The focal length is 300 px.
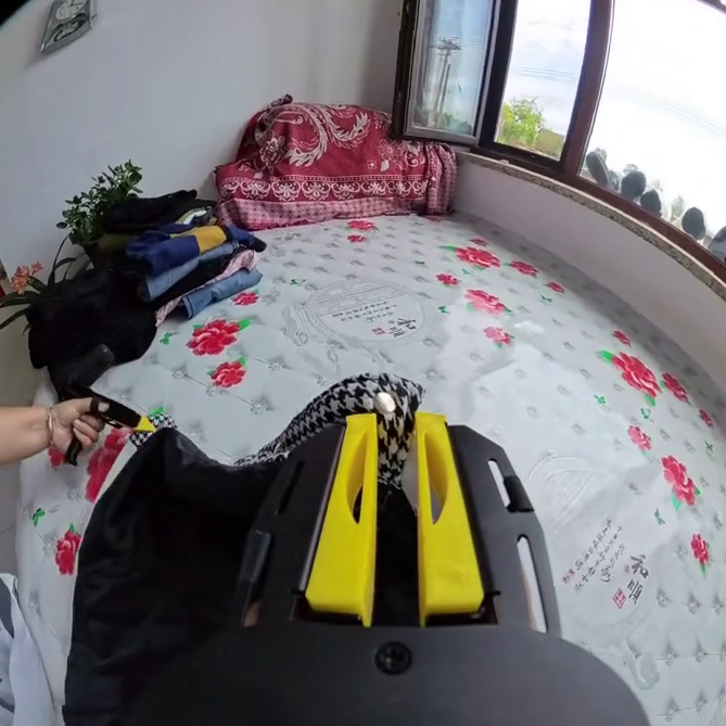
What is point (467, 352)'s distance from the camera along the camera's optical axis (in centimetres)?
66.2

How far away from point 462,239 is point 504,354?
30.14 inches

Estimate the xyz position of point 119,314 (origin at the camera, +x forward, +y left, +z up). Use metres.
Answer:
(0.593, 0.566, 0.141)

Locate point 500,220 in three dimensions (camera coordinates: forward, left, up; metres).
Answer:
(1.333, -0.647, 0.716)

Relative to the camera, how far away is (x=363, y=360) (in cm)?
62.1

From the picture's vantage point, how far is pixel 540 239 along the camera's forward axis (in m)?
1.197

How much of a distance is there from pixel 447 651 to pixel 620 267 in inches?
55.16

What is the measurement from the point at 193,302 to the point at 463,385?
0.665 metres

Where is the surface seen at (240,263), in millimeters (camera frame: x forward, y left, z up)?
(770, 323, 273)

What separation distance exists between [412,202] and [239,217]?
799 mm

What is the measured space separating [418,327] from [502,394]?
257 mm

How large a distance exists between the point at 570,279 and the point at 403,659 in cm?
136.9

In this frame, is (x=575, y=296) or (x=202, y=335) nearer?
(x=202, y=335)

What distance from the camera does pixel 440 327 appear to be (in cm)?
72.7

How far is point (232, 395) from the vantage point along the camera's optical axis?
538 mm

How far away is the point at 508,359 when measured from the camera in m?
0.654

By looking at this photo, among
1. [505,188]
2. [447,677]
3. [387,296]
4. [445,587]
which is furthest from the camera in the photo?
[505,188]

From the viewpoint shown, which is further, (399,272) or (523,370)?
(399,272)

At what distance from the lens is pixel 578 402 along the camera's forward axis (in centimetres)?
56.8

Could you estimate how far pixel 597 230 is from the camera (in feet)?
3.112

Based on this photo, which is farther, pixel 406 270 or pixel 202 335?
pixel 406 270

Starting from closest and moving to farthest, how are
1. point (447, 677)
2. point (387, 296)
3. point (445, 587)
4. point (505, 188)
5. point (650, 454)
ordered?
point (447, 677), point (445, 587), point (650, 454), point (387, 296), point (505, 188)

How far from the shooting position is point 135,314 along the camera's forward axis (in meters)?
0.613
